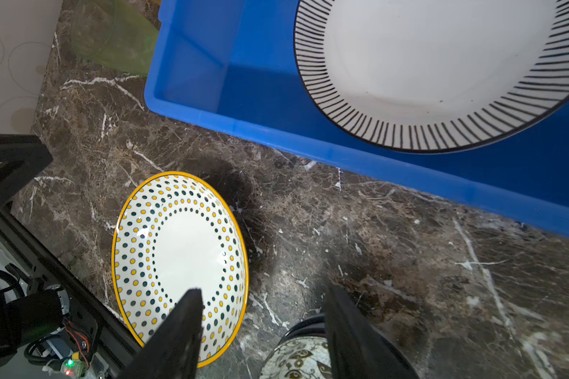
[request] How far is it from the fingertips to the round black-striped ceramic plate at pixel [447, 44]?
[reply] 21.6 centimetres
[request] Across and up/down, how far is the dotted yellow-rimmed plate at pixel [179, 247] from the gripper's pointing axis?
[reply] left: 10.7 centimetres and down: 14.3 centimetres
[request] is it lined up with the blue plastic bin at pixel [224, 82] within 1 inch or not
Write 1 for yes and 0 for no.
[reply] 0
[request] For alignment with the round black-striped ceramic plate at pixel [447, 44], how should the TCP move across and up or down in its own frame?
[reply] right: 14.3 centimetres and up: 8.0 centimetres
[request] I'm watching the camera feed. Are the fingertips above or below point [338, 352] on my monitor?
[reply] above
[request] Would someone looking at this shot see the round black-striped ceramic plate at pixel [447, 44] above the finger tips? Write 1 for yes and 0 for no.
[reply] 1
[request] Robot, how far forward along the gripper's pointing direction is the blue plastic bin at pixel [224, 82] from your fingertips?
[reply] 25.1 centimetres
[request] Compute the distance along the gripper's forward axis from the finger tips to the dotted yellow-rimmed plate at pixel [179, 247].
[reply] 17.0 centimetres
